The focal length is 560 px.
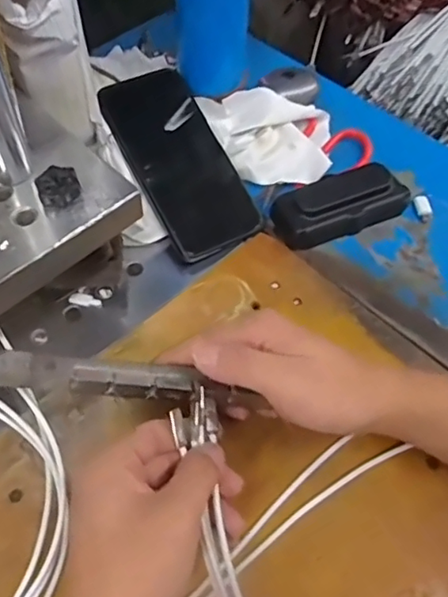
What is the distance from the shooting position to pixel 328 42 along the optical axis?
747mm

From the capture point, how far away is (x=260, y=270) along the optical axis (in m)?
0.439

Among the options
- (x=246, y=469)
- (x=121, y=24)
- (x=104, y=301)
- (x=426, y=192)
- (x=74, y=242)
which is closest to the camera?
(x=74, y=242)

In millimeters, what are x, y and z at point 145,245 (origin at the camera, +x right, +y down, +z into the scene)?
(-64, -42, 436)

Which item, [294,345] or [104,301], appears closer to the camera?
[294,345]

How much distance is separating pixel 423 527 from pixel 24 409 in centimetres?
24.7

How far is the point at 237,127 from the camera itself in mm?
496

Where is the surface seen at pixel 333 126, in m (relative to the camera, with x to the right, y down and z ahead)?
(0.097, -0.157, 0.524)

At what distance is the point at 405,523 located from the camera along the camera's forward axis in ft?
1.125

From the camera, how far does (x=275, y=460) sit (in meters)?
0.354

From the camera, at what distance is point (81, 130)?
1.302 ft

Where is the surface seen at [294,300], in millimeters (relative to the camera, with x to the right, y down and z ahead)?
(50, 2, 422)

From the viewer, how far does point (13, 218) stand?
0.998 feet

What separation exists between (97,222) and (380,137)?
309 mm

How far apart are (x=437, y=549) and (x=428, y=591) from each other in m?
0.024

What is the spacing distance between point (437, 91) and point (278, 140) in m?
0.217

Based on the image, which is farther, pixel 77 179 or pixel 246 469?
pixel 246 469

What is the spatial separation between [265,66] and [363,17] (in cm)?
17.5

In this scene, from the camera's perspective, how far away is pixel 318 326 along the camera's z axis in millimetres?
413

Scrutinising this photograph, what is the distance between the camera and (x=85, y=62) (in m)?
0.371

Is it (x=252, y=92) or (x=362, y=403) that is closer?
(x=362, y=403)

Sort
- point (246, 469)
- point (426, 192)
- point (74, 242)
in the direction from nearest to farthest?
1. point (74, 242)
2. point (246, 469)
3. point (426, 192)

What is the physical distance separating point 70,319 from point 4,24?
0.658 feet
